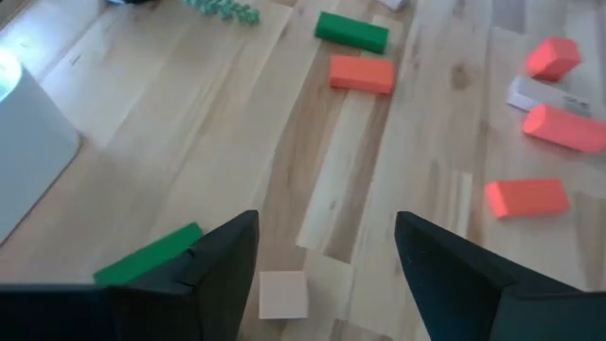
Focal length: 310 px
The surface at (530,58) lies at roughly 0.330 metres from the camera.
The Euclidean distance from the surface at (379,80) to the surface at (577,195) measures 0.208 metres.
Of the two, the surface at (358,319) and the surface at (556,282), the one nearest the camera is the surface at (556,282).
